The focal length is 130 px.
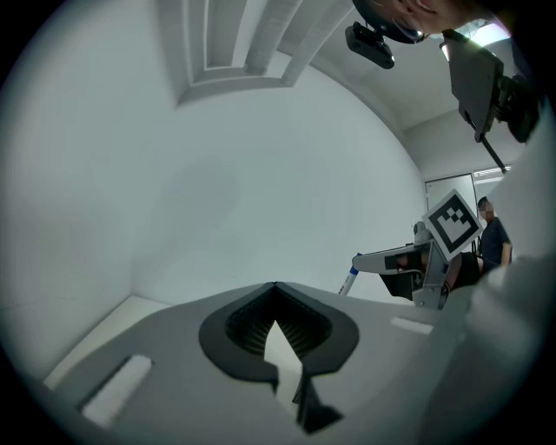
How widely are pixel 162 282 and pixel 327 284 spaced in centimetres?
76.9

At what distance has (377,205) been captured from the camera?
85.6 centimetres

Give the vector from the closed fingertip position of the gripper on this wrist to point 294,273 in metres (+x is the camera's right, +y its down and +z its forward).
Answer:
(0.071, 0.188, 0.469)

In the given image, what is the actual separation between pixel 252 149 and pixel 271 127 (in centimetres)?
17.2

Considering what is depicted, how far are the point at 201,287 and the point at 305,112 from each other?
3.454ft

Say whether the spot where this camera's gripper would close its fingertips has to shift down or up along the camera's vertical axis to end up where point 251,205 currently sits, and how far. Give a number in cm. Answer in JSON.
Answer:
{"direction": "up", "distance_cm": 11.7}

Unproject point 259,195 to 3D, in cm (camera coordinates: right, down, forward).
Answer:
(-7.8, -10.9, 53.7)

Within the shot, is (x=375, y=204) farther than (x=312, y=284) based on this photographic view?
Yes

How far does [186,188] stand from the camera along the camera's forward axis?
43.4 cm

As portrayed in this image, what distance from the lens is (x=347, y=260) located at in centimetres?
70.9

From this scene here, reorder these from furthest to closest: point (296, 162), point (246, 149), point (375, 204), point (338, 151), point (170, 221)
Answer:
point (375, 204)
point (338, 151)
point (296, 162)
point (246, 149)
point (170, 221)

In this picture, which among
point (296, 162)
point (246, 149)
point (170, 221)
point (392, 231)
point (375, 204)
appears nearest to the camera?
point (170, 221)

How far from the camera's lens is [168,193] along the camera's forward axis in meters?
0.408

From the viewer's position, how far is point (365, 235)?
2.555 feet

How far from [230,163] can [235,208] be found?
188 mm

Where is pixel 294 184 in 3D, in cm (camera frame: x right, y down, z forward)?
(8.0, -17.2, 59.9)

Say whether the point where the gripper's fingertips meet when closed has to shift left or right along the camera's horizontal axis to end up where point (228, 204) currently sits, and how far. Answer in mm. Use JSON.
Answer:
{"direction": "left", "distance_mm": 202}

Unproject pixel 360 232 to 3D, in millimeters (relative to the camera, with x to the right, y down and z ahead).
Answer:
(536, 73, 762)

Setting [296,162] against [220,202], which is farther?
[296,162]

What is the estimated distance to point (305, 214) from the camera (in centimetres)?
61.1

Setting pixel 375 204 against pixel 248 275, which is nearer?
pixel 248 275

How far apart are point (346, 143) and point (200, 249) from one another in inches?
40.90

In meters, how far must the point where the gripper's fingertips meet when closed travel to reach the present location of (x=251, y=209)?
0.439

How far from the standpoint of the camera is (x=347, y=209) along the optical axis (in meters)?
0.723

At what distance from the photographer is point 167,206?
0.406 metres

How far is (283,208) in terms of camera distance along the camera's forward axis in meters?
0.573

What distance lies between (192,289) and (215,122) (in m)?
0.713
